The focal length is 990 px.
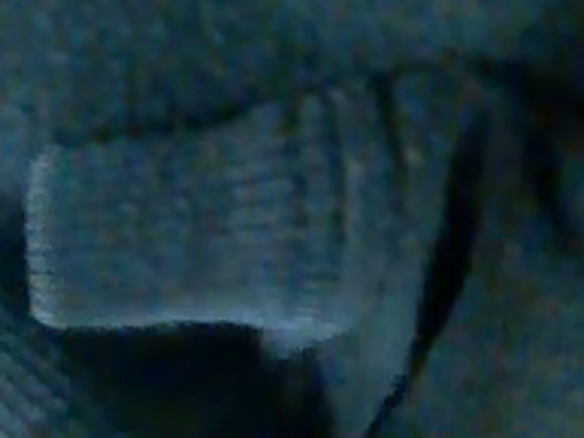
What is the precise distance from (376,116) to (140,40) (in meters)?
0.026

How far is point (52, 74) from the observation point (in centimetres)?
10.2

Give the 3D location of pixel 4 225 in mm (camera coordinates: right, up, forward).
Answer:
(-33, -1, 110)

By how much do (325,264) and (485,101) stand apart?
0.079 ft

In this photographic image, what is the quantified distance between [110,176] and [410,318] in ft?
0.115

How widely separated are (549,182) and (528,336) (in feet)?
0.053

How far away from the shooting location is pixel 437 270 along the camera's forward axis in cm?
10.6

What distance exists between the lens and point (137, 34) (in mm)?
101

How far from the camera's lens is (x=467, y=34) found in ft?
0.337

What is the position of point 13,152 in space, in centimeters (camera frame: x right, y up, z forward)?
(-3.1, 0.7, 10.6)

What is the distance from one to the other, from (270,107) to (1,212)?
1.30 inches

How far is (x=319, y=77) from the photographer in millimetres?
104

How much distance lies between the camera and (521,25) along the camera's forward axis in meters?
0.102

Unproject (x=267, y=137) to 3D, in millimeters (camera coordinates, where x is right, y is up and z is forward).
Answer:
(-3, 9, 103)

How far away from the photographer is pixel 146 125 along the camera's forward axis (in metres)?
0.105

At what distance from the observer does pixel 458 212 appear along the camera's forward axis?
106 millimetres

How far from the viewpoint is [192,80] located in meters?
0.104
